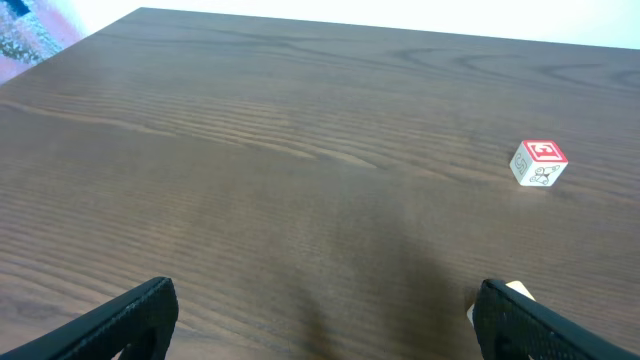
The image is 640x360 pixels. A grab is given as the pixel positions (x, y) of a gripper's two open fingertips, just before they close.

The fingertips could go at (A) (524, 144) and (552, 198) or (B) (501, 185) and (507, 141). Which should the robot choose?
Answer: A

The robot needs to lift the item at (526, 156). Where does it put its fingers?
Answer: [[504, 144], [549, 200]]

